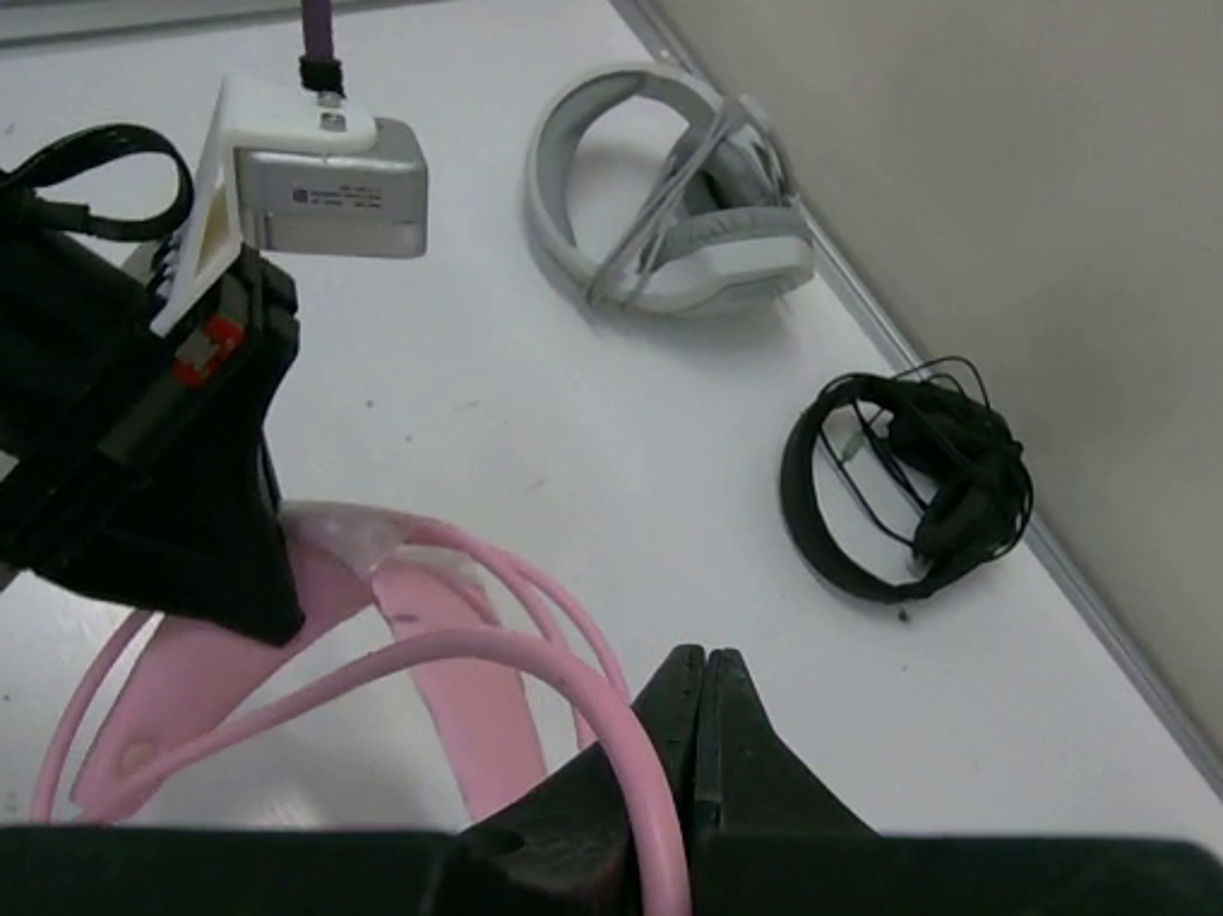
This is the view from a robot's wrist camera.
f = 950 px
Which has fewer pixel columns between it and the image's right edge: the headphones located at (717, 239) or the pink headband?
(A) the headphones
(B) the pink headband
A
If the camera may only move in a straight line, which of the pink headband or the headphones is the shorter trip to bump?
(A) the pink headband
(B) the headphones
A
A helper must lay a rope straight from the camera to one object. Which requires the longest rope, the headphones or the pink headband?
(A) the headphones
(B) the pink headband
A
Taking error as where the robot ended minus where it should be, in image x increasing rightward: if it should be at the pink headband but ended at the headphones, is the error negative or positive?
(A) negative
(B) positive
B
